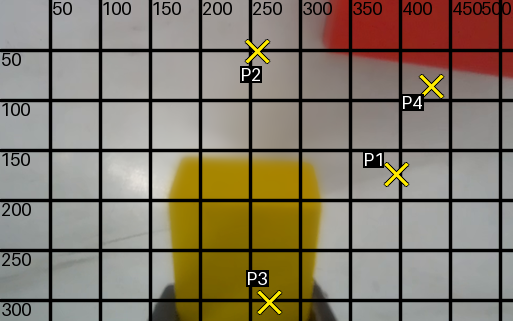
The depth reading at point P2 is 0.11 metres.
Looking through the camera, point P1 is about 0.13 metres away.
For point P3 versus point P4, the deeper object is point P4.
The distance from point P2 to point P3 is 0.07 metres.
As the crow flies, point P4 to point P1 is 0.03 metres.
